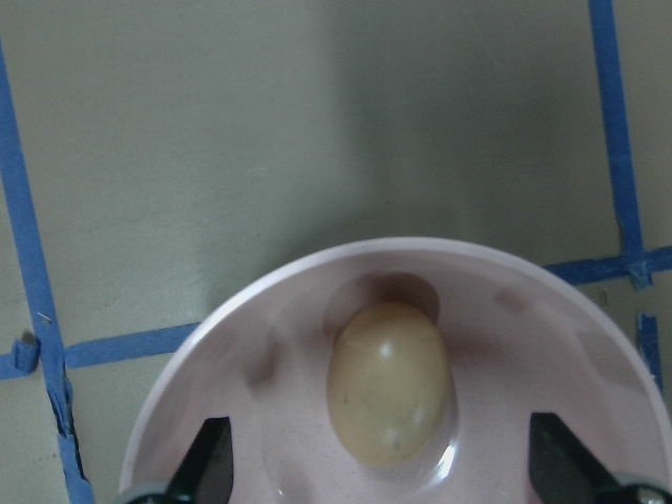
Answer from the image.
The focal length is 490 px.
In the gripper's forward direction, the gap from the tips to the pink bowl at pixel (263, 326) measures 13 millimetres.
The lateral shift required before the jaws line up with the brown egg at pixel (390, 383) is 5 millimetres to the right.
In this image, the pink bowl at pixel (263, 326) sits on the gripper's left.
The gripper's vertical error to the brown egg at pixel (390, 383), expressed in its own frame, is 15 millimetres up.
The distance from the camera to the brown egg at pixel (390, 383) is 160 millimetres.
The vertical component of the pink bowl at pixel (263, 326)'s offset from the gripper axis, in the wrist image, is 31 millimetres up.
